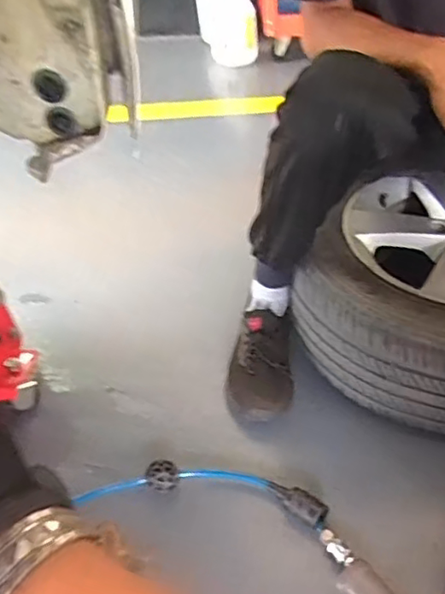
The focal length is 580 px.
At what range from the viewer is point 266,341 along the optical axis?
0.948 meters

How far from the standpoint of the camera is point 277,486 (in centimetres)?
80.1

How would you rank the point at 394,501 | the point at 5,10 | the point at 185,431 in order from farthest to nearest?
the point at 185,431
the point at 394,501
the point at 5,10

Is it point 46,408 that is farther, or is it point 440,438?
point 46,408

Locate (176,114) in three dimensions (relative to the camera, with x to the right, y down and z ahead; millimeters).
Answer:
(-115, -507, 1812)

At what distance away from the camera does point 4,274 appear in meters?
1.224

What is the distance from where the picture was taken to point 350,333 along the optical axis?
0.803 meters

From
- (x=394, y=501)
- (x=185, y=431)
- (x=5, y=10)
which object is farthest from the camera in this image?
(x=185, y=431)

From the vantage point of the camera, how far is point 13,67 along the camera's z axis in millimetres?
500

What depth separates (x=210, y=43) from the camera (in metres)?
2.148

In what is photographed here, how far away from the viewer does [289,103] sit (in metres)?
0.706

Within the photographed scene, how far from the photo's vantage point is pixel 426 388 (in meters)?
0.771

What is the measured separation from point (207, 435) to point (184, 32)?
1.737 metres

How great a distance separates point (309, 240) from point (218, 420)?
0.353 meters

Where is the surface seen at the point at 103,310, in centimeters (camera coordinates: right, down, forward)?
(-22.2, 3.8, 118.2)

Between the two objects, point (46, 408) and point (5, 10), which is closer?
point (5, 10)

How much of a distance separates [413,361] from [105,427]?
490mm

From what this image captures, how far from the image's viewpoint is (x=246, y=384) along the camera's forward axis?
2.980 ft

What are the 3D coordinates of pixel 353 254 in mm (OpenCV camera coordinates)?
(206, -62, 895)

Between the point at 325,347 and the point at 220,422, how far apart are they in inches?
9.34

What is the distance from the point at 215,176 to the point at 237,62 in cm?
61.8

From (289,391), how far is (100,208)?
0.662m
